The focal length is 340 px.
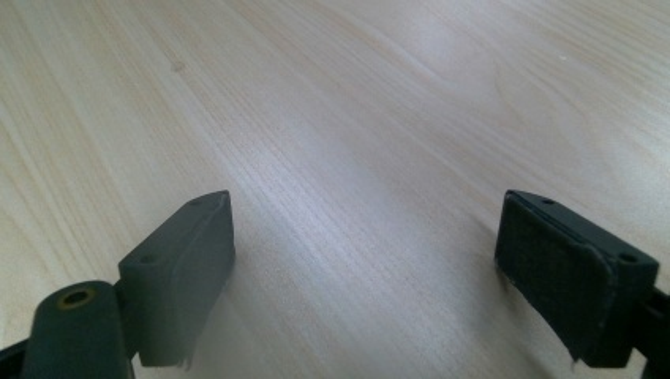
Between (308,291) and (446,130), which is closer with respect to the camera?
(308,291)

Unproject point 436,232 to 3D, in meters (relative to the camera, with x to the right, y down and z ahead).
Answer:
(0.032, 0.014, 0.108)

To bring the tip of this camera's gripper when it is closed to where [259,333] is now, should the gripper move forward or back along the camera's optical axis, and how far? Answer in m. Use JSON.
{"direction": "back", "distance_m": 0.018}

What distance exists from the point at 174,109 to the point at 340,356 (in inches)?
4.21

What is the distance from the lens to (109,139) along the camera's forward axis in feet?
0.41

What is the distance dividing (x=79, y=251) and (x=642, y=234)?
0.575 ft

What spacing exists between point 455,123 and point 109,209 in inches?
4.90

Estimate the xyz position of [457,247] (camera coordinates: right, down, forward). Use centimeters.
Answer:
(3.8, 1.8, 10.6)

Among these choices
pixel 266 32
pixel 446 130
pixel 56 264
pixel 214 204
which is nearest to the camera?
pixel 214 204

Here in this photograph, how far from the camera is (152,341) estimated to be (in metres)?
0.06

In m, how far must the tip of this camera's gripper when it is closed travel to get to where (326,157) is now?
0.02

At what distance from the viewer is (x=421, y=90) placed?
0.448ft

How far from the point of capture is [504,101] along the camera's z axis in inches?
5.26

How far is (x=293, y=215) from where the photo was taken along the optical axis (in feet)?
0.36

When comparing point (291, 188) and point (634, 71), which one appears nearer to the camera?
point (291, 188)

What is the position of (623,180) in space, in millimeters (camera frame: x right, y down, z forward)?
(99, -3, 116)

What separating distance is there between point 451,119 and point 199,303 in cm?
10.6

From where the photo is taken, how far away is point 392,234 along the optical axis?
0.354ft

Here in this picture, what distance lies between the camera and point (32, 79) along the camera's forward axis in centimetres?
14.1

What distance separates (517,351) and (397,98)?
0.307 feet

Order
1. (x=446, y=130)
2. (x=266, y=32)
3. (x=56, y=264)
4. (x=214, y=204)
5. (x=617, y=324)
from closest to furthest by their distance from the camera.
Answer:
(x=617, y=324), (x=214, y=204), (x=56, y=264), (x=446, y=130), (x=266, y=32)

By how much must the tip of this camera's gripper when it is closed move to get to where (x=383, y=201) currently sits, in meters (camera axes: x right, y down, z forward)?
(0.007, -0.003, 0.001)

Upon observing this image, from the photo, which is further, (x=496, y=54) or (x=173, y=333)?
(x=496, y=54)

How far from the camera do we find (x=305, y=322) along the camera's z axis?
0.10 m

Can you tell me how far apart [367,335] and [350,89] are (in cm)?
9.1

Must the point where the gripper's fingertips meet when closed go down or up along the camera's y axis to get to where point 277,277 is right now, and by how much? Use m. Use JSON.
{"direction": "down", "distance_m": 0.019}

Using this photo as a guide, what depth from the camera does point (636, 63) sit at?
0.14 m
